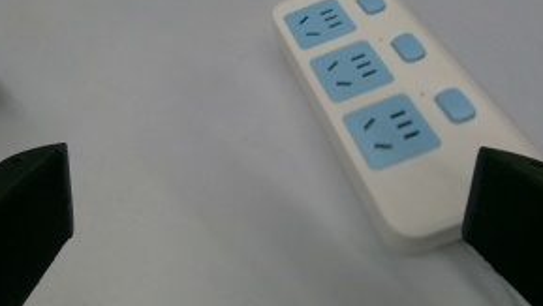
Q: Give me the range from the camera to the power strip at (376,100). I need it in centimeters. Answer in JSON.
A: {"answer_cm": 20.8}
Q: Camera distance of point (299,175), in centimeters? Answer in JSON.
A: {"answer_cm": 22.6}
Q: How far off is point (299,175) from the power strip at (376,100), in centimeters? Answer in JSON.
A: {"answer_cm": 5.6}
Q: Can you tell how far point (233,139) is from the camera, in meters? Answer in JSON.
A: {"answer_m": 0.245}
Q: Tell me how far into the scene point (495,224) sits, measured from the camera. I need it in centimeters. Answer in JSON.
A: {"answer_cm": 9.0}
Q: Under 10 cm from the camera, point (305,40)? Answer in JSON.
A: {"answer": false}
